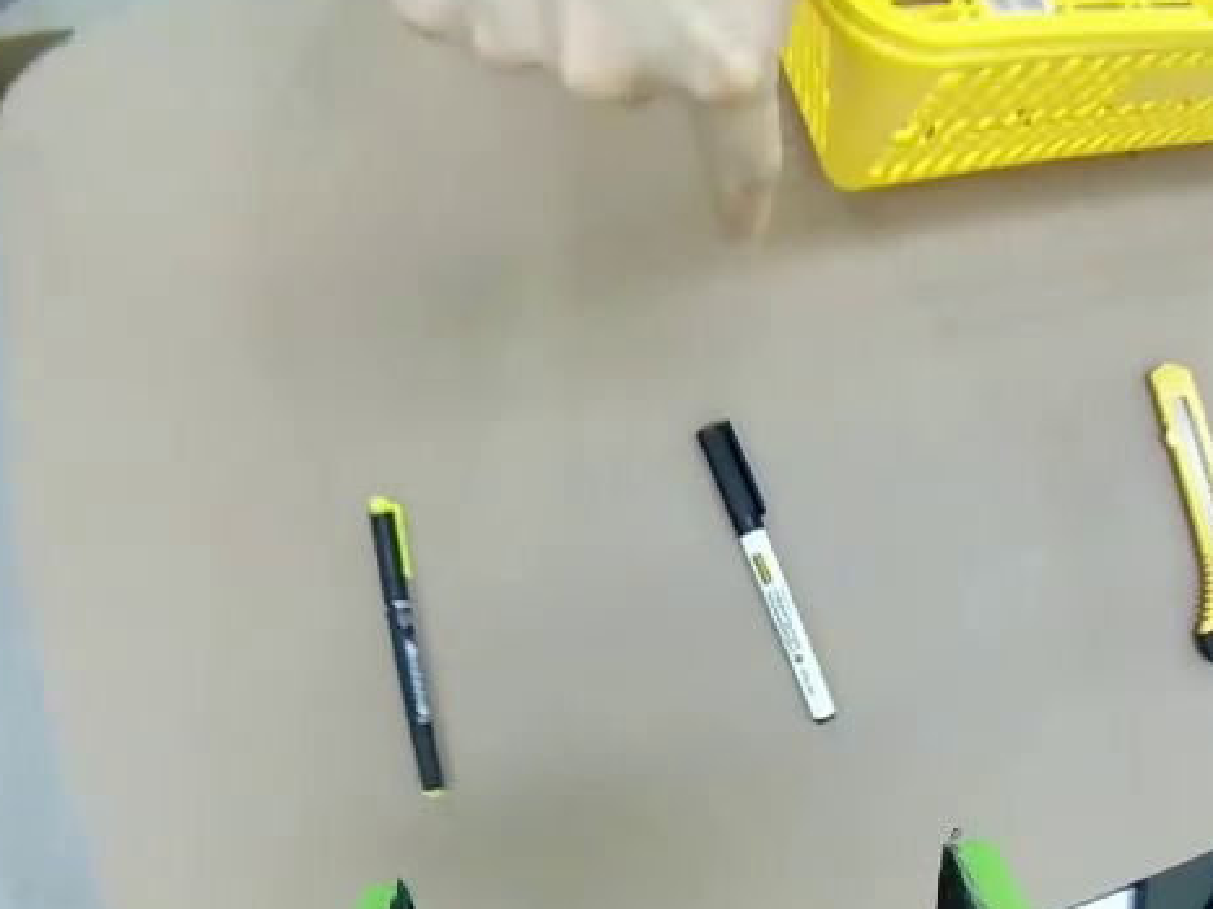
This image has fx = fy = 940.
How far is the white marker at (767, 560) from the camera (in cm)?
40.3
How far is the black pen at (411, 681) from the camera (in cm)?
41.5
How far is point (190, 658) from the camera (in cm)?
41.4
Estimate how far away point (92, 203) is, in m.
0.420
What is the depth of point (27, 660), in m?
1.322
